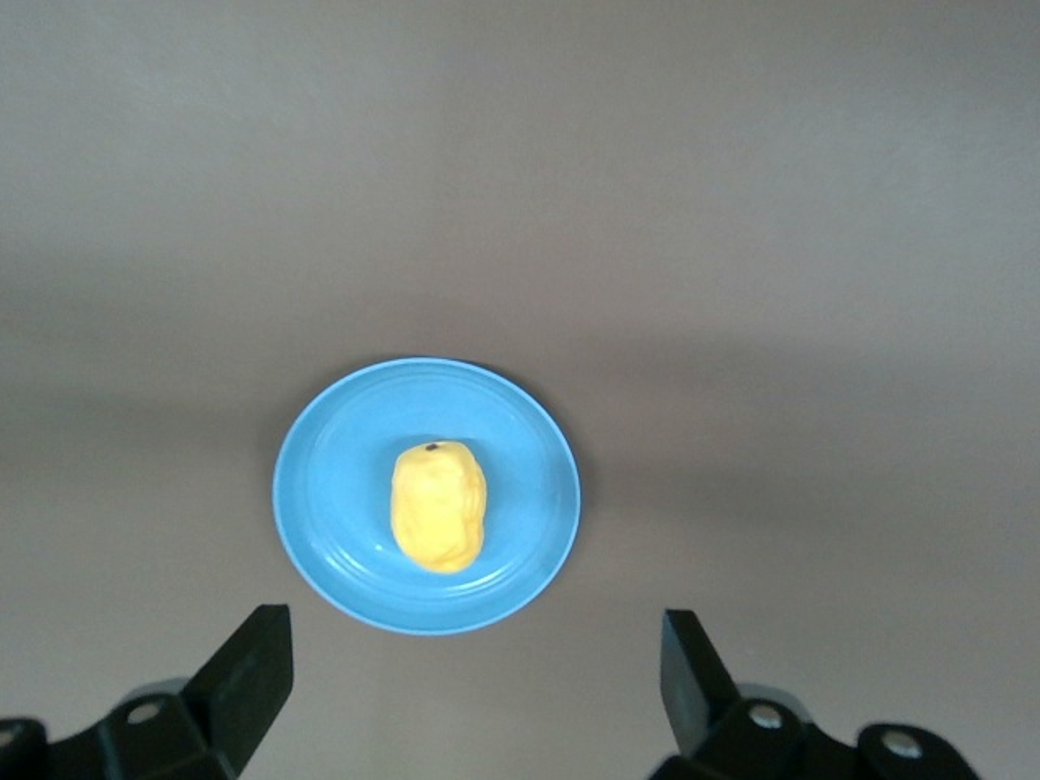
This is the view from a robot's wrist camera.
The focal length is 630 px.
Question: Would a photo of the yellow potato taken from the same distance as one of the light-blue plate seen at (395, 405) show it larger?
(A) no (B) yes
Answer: A

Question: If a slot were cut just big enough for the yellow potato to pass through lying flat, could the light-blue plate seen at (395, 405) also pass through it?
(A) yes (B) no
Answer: B

